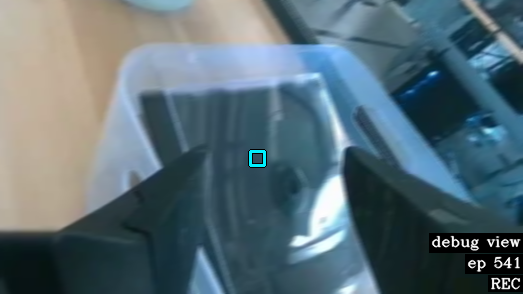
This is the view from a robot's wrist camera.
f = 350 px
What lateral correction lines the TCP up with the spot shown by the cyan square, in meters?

0.005 m to the left.

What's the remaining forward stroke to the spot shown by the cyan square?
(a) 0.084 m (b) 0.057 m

b

